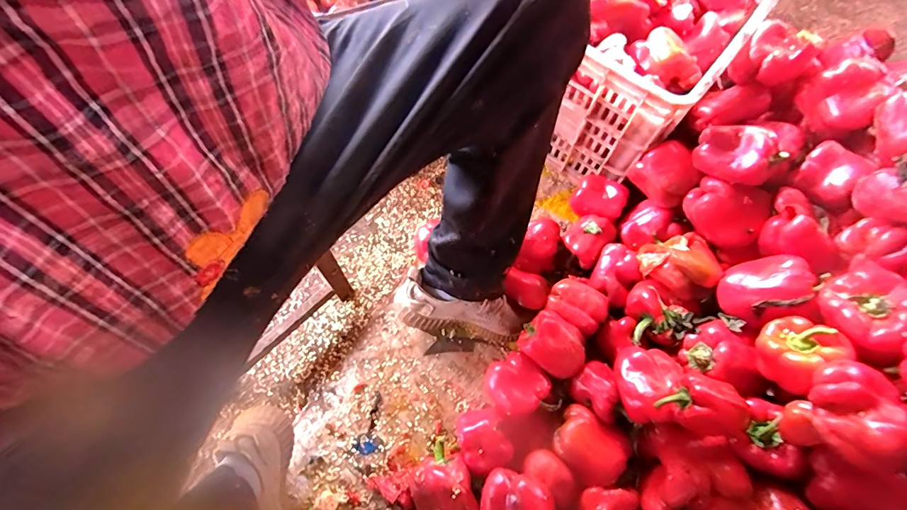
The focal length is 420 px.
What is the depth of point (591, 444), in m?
0.568
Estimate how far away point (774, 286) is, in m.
0.552
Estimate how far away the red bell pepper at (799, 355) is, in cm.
51.7
